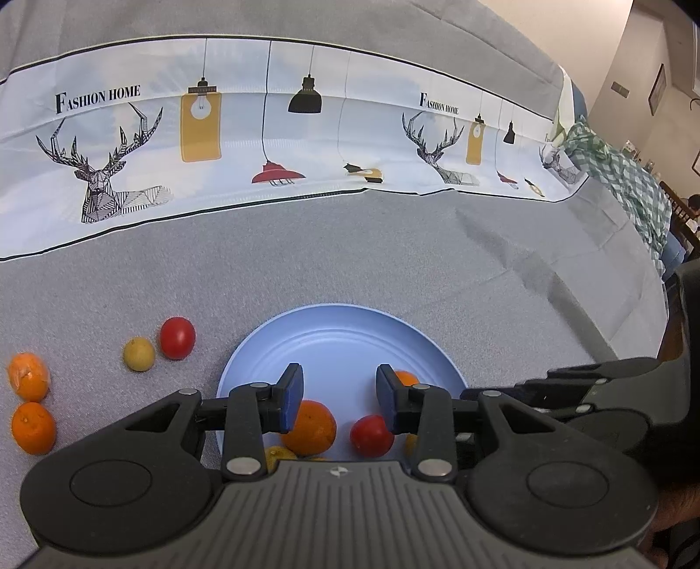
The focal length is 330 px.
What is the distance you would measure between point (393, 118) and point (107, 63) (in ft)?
1.644

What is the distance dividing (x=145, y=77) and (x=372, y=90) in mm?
377

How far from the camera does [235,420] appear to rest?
7.9 centimetres

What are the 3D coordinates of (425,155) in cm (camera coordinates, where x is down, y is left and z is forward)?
(-29.5, -17.9, 64.1)

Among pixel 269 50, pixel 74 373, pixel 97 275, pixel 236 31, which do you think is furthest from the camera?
pixel 269 50

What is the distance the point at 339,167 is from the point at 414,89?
238mm

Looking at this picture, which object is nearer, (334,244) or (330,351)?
(330,351)

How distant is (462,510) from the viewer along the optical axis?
0.047 m

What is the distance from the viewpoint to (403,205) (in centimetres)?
47.5

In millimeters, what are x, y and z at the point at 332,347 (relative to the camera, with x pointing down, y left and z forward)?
(46, 8, 272)

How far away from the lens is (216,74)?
36.2 centimetres

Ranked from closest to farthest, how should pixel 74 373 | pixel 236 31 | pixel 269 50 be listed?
pixel 74 373 < pixel 236 31 < pixel 269 50

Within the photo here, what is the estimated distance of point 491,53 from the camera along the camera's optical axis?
1.853 feet

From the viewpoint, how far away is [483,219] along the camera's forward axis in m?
0.493

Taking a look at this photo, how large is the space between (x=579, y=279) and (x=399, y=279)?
0.423m

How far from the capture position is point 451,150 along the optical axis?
668mm

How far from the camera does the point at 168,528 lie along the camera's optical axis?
39 millimetres

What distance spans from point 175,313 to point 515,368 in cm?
34.9

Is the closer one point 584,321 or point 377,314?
point 377,314

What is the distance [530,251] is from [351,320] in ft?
1.141

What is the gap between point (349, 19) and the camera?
1.286ft

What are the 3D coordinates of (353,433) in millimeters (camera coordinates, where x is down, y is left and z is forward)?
(97, -8, 210)

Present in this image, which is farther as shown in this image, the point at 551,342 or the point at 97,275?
the point at 551,342
